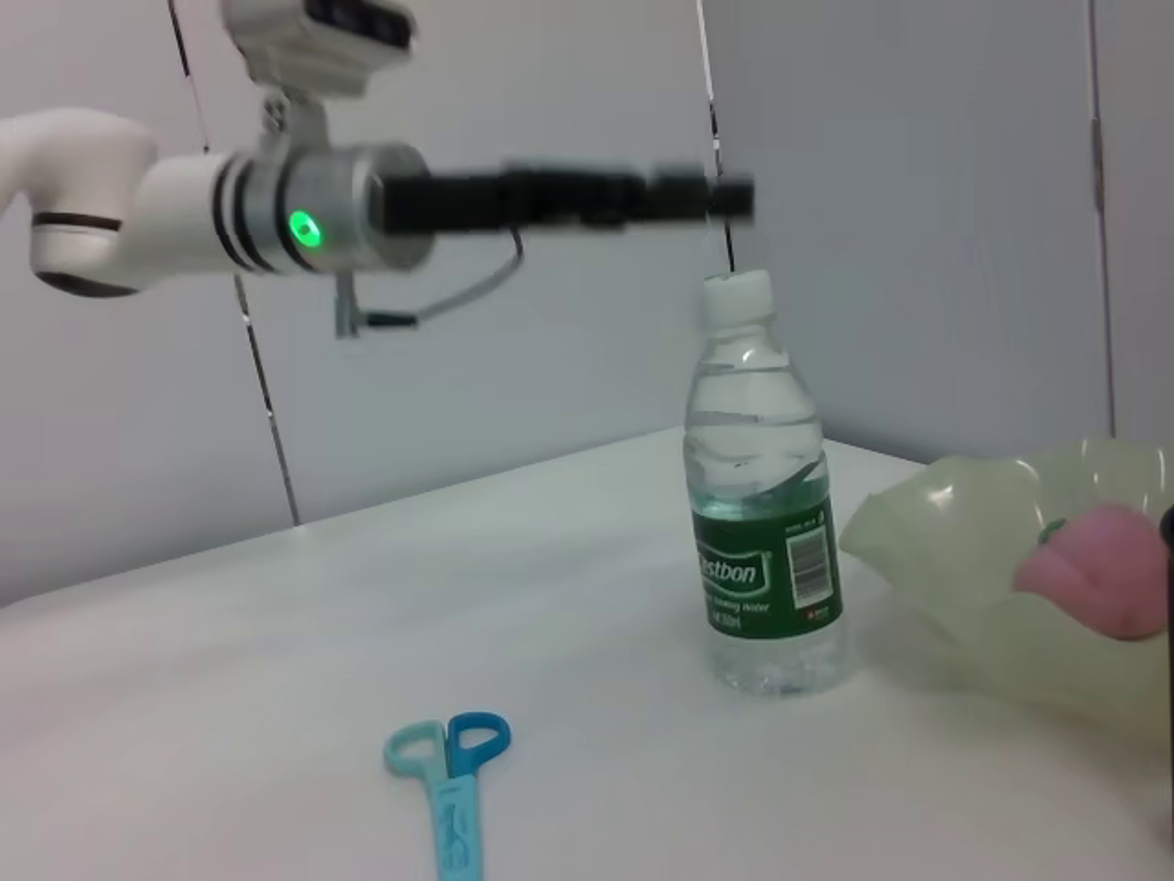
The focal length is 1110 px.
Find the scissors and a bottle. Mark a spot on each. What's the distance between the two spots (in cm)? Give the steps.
Scissors: at (450, 769), depth ≈ 45.3 cm
Bottle: at (756, 463), depth ≈ 45.0 cm
Difference across the image ≈ 17.6 cm
Depth difference = 45.3 - 45.0 = 0.3 cm
Straight-line distance = √(difference across the image² + depth difference²) = √(17.6² + 0.3²) = 17.6 cm
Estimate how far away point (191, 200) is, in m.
0.507
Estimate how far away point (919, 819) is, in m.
0.381
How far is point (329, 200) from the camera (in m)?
0.477
